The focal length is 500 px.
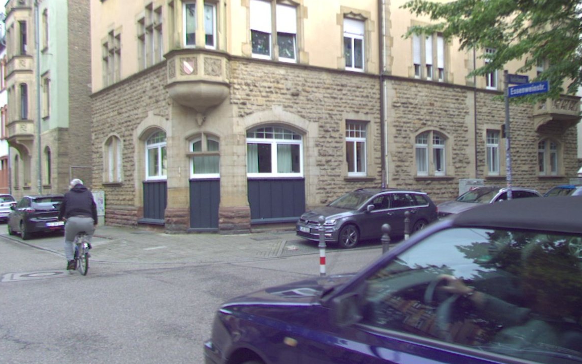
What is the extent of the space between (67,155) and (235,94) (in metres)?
15.0

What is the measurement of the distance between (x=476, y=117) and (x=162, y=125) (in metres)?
12.8

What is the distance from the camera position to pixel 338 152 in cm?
1753

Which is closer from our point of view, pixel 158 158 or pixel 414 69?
pixel 158 158

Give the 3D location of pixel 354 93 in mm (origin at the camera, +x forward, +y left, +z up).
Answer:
(17830, -2276, 3057)

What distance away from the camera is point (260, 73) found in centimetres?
1604

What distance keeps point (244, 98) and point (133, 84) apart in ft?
16.4

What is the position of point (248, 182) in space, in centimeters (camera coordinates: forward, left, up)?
(1600, 130, 0)

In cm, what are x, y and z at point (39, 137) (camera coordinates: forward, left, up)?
(2943, 1414, 246)

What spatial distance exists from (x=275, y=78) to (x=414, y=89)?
600 centimetres

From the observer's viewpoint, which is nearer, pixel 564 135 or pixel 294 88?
pixel 294 88

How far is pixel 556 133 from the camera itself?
2368 centimetres

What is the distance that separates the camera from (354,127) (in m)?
20.6

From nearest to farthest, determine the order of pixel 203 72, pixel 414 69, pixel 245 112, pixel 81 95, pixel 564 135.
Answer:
pixel 203 72 → pixel 245 112 → pixel 414 69 → pixel 564 135 → pixel 81 95

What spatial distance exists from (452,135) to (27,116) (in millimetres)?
23682

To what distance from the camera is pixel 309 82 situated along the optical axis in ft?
55.6

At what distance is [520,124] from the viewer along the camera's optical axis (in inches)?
883

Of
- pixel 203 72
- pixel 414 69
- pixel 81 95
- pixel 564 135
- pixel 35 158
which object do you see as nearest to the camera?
pixel 203 72

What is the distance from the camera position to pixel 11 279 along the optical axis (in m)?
9.16

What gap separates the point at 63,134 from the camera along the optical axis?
2677cm

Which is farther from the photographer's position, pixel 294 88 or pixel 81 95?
pixel 81 95

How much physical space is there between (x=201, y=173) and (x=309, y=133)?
3.79 m

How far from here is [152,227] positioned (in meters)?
17.1
